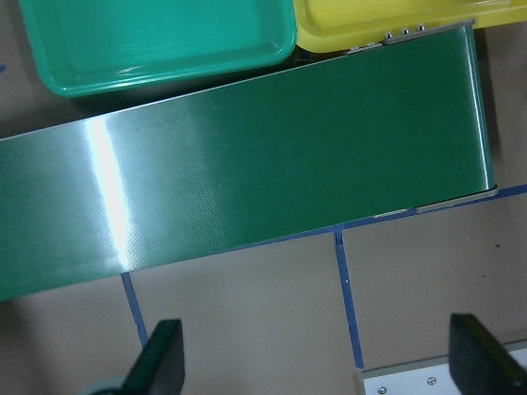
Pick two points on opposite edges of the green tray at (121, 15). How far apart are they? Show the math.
Actual size ≈ 25.4 cm
Edge pixels: (24, 19), (293, 19)
Apparent size = 293 - 24 = 269 px
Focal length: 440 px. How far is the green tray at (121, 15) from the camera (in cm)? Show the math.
Depth = focal length · actual size / apparent size = 440 · 25.4 / 269 = 41.5 cm
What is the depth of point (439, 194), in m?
0.407
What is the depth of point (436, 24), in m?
0.411
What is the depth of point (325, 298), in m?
0.507
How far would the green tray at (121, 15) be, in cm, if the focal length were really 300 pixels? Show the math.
Depth = focal length · actual size / apparent size = 300 · 25.4 / 269 = 28.3 cm
